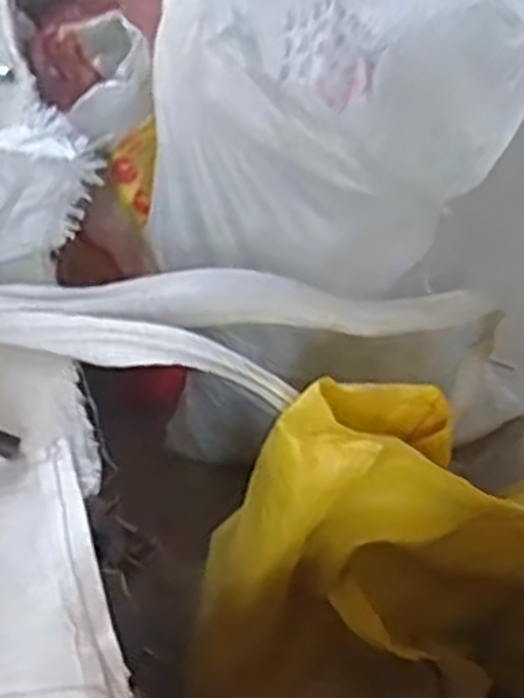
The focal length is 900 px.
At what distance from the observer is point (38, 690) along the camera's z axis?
1.503 feet

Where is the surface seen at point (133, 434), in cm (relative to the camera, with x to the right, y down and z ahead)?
(-16.5, 11.0, 114.2)

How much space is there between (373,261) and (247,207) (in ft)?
0.431

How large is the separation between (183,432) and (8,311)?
1.789 feet

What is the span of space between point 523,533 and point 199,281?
0.319 meters

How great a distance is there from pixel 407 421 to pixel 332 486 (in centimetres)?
8.9

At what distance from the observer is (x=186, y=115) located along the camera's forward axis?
85.5 centimetres

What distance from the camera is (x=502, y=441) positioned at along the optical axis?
113.2 cm

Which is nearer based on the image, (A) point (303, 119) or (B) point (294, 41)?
(A) point (303, 119)

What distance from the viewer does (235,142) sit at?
0.860m

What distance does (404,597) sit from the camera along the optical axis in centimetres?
75.2

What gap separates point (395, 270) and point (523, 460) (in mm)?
403

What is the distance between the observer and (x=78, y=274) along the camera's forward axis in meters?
1.142

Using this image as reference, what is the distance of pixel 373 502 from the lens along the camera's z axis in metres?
0.709

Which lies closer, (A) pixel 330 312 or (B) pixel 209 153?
(A) pixel 330 312

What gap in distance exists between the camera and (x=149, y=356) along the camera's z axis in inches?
24.78

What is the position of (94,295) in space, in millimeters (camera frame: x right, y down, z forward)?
(-124, -39, 670)

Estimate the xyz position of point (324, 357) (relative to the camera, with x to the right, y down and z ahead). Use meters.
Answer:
(0.065, 0.011, 0.944)

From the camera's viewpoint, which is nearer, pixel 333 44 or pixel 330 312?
pixel 330 312

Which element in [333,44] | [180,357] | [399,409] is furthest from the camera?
[333,44]

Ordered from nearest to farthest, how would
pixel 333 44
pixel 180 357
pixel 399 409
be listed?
pixel 180 357, pixel 399 409, pixel 333 44

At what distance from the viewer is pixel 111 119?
1050mm

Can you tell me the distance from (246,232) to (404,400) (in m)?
0.259
